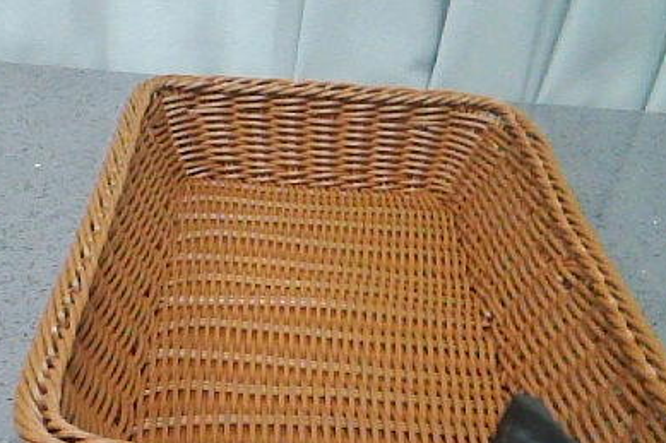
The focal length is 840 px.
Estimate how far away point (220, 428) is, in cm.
35.9
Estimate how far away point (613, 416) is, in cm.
32.9
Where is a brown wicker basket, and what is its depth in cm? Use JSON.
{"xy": [317, 279], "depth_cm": 45.4}
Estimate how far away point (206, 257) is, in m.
0.467
